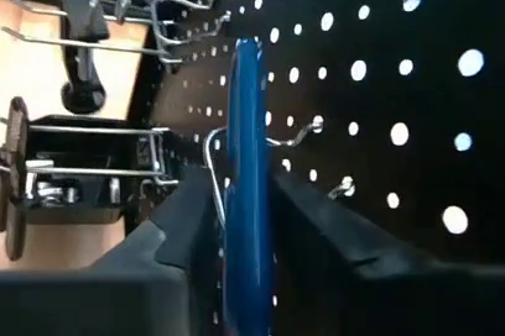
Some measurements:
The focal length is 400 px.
From the fingertips, the distance to the blue-handled hex key at pixel [244, 164] comes to 0.016 m.
